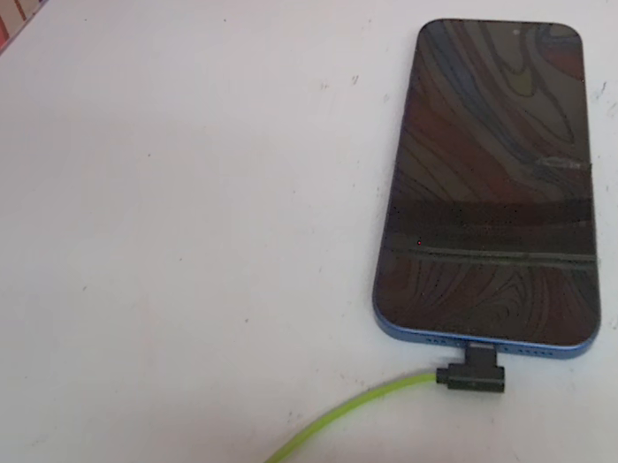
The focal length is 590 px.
Is the blue-edged phone's width under 0.1 m? (Y/N)

Y.

Camera-to-small plug seen at (477, 373) range? [m]

0.171 m.

